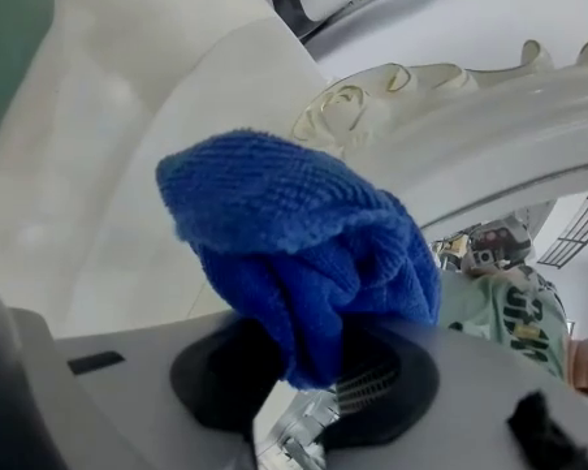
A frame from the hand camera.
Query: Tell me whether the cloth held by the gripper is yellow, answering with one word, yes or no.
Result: No
Query: Say the depth of the cloth at (305,242). In inches, please. Leave out the unit.
Result: 2.6
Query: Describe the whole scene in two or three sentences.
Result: A gripper with dark fingertips holds a bunched-up blue cloth in front of glossy white and cream curved surfaces, one of which has an ornate scalloped edge with gold-toned trim. On the right, a person in a light green shirt with dark lettering is partly visible. The view is tilted and distorted, as if through a wide-angle lens.
Query: Distance of point (314,195) from the lens? In inches, please. Leave out the unit.
Result: 2.5
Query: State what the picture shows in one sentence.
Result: The picture shows a gripper holding a crumpled blue cloth near glossy pale surfaces, with a person in a light green shirt partly visible on the right.
